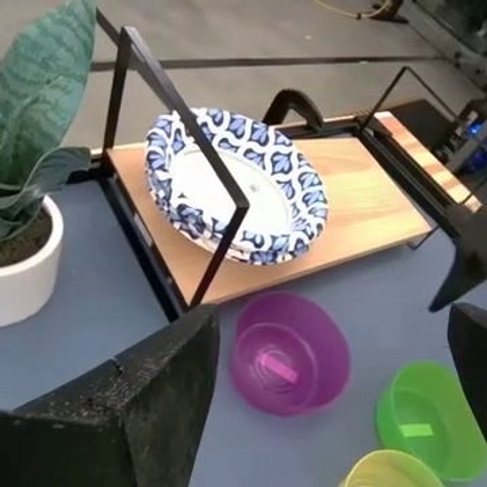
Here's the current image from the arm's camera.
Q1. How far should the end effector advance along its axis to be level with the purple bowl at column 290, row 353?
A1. 28.9 cm

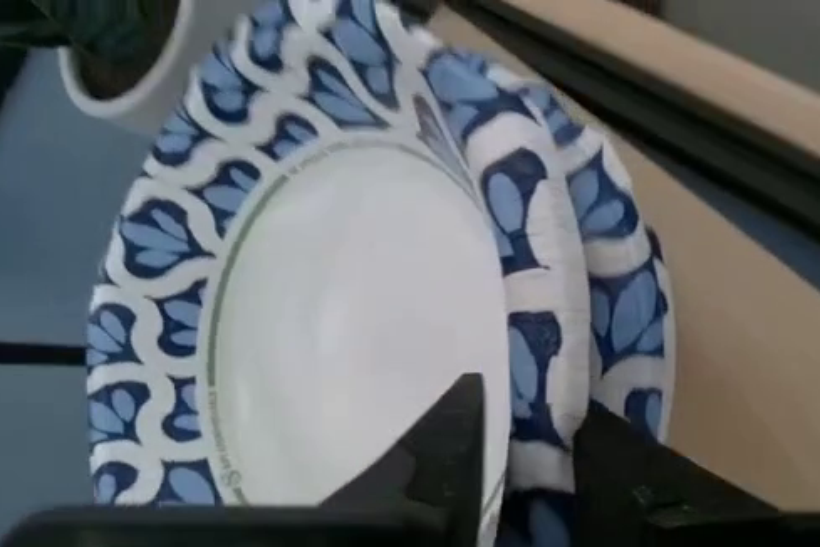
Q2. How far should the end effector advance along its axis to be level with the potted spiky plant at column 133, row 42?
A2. 16.6 cm

